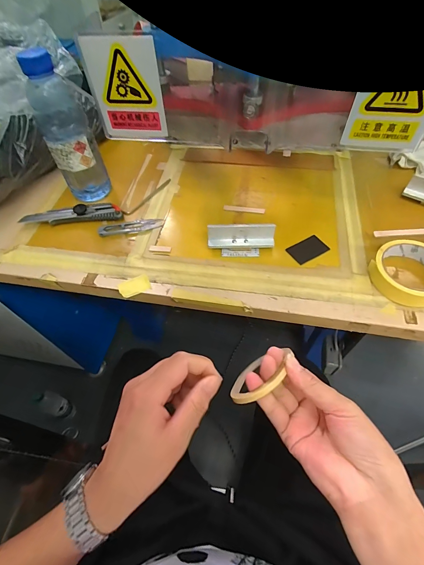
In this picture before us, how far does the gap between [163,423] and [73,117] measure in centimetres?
44.4

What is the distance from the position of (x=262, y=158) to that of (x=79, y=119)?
0.325 m

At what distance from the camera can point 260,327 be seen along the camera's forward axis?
119.5 cm

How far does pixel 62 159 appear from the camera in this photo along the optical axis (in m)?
0.451

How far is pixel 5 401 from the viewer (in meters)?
0.935

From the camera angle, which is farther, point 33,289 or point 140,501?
point 33,289

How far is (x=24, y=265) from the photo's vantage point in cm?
45.3

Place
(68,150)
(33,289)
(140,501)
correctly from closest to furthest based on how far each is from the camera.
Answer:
(140,501), (68,150), (33,289)

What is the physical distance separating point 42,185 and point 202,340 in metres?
0.868

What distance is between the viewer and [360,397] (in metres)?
1.185

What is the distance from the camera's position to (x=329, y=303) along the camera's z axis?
14.97 inches

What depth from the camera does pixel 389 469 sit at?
227mm

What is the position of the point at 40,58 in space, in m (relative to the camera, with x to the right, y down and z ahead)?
(-0.225, -0.293, 0.380)

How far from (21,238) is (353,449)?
55.6cm

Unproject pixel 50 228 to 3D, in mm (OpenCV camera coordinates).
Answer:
(-275, -92, 490)

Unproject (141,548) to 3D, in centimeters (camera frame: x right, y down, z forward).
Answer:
(-8.9, 33.7, 35.7)

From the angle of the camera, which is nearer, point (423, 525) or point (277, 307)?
point (423, 525)

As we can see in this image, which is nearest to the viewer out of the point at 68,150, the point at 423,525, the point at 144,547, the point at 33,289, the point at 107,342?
the point at 423,525

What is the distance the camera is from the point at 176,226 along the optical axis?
464 millimetres

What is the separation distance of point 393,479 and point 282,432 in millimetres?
92

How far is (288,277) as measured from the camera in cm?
40.1

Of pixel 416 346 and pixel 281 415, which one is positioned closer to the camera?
pixel 281 415

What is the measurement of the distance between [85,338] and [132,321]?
19.5 centimetres
